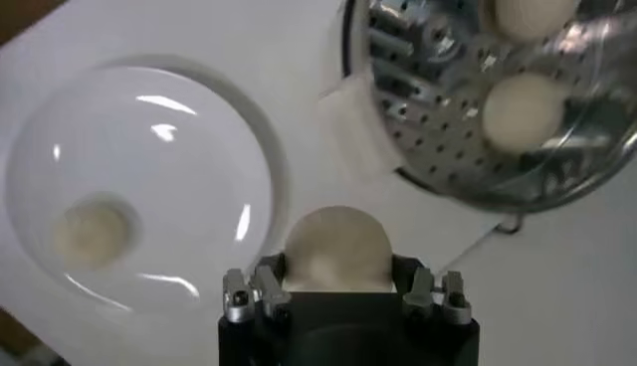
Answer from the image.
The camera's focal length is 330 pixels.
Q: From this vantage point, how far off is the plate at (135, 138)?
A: 42.2 centimetres
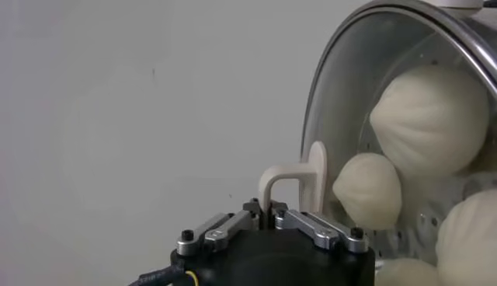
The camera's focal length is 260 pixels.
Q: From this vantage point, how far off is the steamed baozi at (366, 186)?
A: 24.5 centimetres
